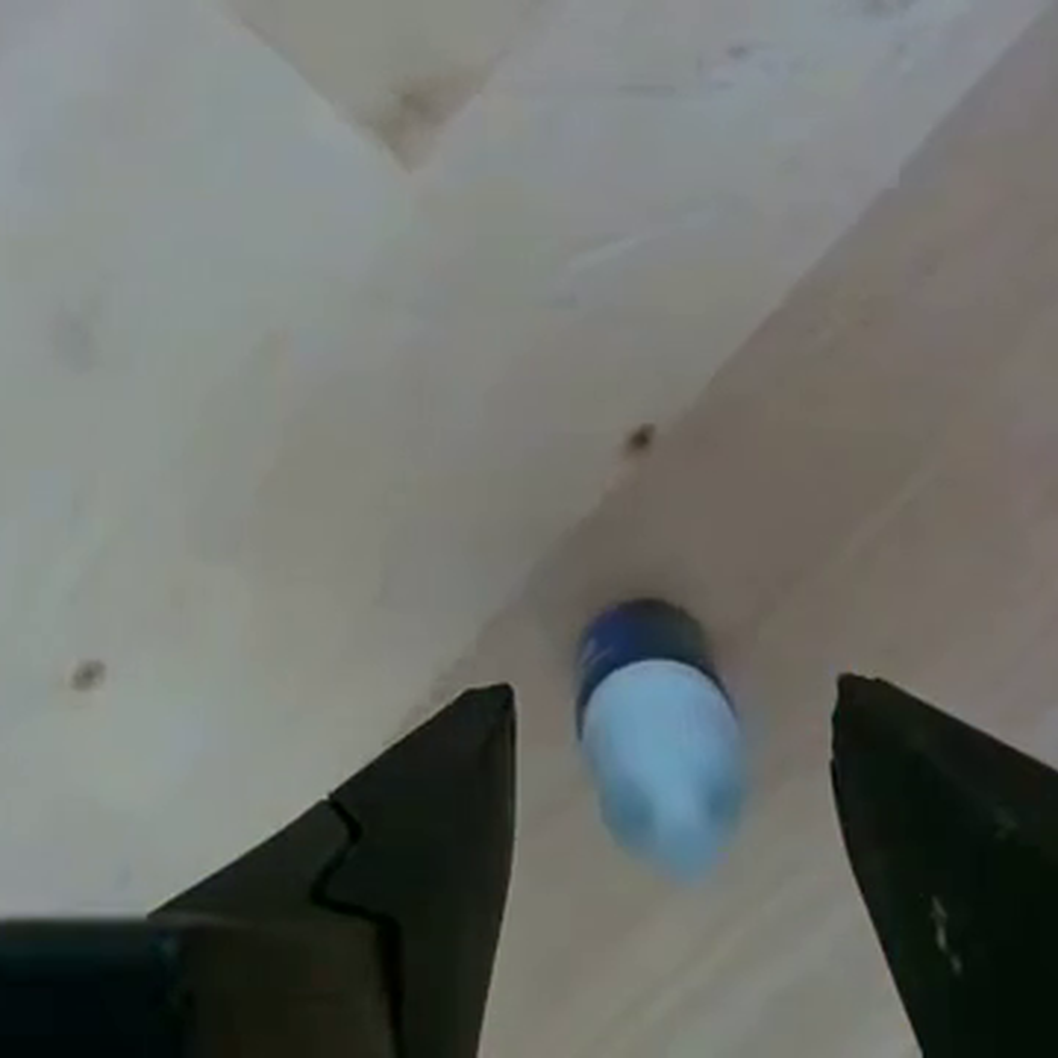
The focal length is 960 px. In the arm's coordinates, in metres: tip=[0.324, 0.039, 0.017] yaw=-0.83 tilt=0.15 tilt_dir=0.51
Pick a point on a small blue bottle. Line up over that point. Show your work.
Small blue bottle: at (653, 733)
Going straight down, the gripper lands at: (666, 704)
Gap right in the picture ≈ -0.002 m
Gap up in the picture ≈ 0.002 m
Picture right, in the arm's axes = (cos(yaw), sin(yaw)) = (cos(-0.83), sin(-0.83)) = (0.675, -0.738)
Picture up, in the arm's axes = (-sin(yaw), cos(yaw)) = (0.738, 0.675)
Move = gap right × picture right + gap up × picture up = -0.002 × (0.675, -0.738) + 0.002 × (0.738, 0.675) = (0.000, 0.003) m
New position = tip + move = (0.324, 0.039) + (0.000, 0.003) = (0.324, 0.042) m
Length of the move = √(0.000² + 0.003²) = 0.003 m
Lined up to begin with (within 0.02 m)? 0.003 < 0.02, so yes
